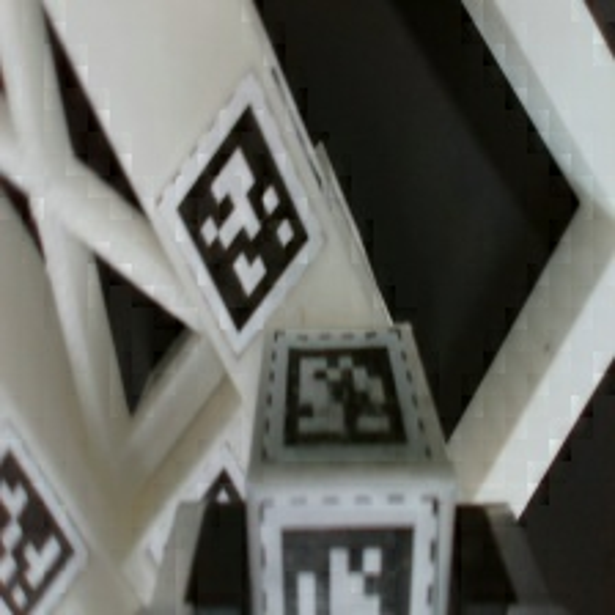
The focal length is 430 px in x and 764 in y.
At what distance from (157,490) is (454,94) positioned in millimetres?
146

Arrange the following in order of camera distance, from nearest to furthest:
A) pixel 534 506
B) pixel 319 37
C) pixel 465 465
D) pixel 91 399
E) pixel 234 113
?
pixel 234 113 → pixel 91 399 → pixel 319 37 → pixel 465 465 → pixel 534 506

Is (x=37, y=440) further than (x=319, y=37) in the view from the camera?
No

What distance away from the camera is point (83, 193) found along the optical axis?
0.364 ft

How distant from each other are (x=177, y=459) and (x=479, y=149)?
0.478 ft

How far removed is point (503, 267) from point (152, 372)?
6.47 inches

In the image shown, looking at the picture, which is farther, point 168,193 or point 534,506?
point 534,506

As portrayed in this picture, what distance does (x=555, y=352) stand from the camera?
0.580 ft

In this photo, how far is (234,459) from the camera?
0.364 ft

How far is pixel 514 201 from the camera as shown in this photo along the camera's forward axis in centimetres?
19.5

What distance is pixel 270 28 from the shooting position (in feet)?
0.582

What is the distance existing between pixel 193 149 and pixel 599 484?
0.749 ft

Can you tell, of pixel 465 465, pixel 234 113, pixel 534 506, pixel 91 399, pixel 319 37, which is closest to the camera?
pixel 234 113

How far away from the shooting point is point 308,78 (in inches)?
7.16

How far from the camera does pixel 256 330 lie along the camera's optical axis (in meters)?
0.105

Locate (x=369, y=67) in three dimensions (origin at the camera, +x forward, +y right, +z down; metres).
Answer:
(0.182, 0.024, -0.056)

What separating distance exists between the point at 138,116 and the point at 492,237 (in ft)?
0.519

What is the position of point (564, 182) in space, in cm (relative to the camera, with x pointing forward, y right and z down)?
(19.5, 11.3, -3.0)

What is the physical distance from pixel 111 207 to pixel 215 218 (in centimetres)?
3.2

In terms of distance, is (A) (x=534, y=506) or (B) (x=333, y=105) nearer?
(B) (x=333, y=105)

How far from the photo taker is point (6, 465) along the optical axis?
0.361 ft

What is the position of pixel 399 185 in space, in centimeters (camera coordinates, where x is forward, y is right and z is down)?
(19.2, 3.9, -2.9)

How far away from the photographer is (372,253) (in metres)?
0.198
